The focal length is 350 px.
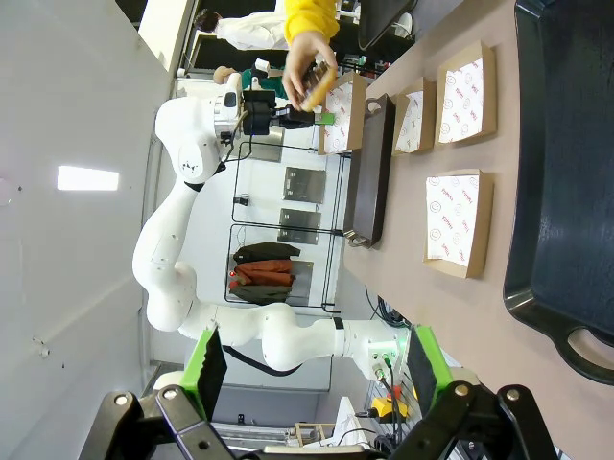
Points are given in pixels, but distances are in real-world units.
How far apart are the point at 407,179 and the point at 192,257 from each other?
3.82 m

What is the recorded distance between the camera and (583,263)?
0.25 metres

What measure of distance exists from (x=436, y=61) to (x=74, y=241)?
2.65 meters

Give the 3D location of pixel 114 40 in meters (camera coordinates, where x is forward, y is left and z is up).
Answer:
(2.174, 1.560, 1.595)

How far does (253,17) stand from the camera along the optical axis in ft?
6.88

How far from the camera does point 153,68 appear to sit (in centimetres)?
313.9

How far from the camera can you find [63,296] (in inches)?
83.92

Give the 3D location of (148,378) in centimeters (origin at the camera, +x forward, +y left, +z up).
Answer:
(419.2, 220.9, -192.9)

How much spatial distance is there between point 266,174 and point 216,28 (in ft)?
7.05

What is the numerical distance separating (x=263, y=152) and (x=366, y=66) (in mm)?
1776

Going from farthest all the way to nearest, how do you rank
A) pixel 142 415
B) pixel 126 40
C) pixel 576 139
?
1. pixel 126 40
2. pixel 576 139
3. pixel 142 415

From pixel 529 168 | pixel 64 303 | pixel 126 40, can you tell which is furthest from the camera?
pixel 126 40

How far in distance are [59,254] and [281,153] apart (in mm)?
2787

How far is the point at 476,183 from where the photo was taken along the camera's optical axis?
42.5 cm

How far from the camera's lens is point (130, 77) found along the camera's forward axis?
2.67 meters

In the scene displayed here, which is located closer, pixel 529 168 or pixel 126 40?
pixel 529 168

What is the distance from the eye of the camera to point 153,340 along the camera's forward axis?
4381 millimetres

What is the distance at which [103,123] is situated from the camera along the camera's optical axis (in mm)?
2391

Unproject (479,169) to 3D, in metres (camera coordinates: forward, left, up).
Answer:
(0.417, -0.226, 0.092)

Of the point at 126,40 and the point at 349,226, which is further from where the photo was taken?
the point at 126,40

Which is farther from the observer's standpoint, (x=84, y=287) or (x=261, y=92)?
(x=84, y=287)

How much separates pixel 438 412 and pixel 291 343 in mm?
861

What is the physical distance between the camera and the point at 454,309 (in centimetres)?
48.4
